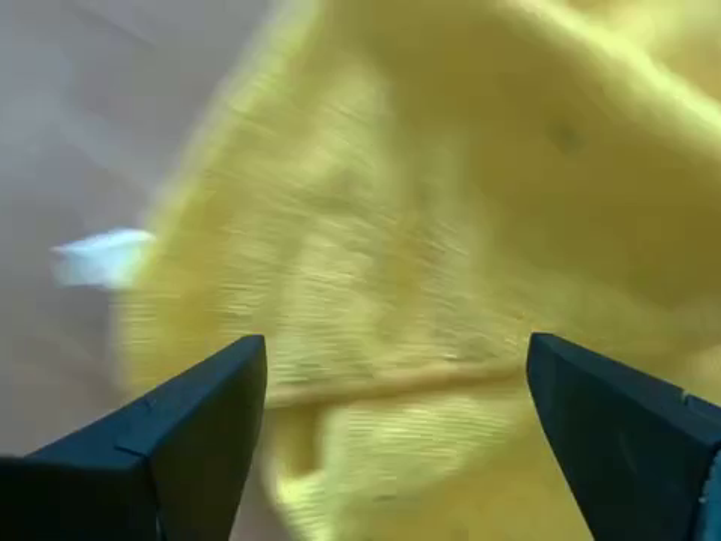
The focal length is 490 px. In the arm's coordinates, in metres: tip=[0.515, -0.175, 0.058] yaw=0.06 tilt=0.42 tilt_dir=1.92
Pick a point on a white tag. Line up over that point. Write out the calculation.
White tag: at (99, 259)
Where the gripper would land: (410, 337)
Offset right in the picture ≈ -0.111 m
Offset up in the picture ≈ 0.026 m
Picture right, in the arm's axes = (cos(yaw), sin(yaw)) = (cos(0.06), sin(0.06)) = (0.998, 0.060)
Picture up, in the arm's axes = (-sin(yaw), cos(yaw)) = (-0.060, 0.998)
Move = offset right · picture right + offset up · picture up = -0.111 · (0.998, 0.060) + 0.026 · (-0.060, 0.998) = (-0.112, 0.019) m
Target = tip + move = (0.515, -0.175) + (-0.112, 0.019) = (0.403, -0.156) m
Distance to move = √((-0.112)² + 0.019²) = 0.114 m
Lined up already (within 0.02 m)? 0.114 ≥ 0.02, so no
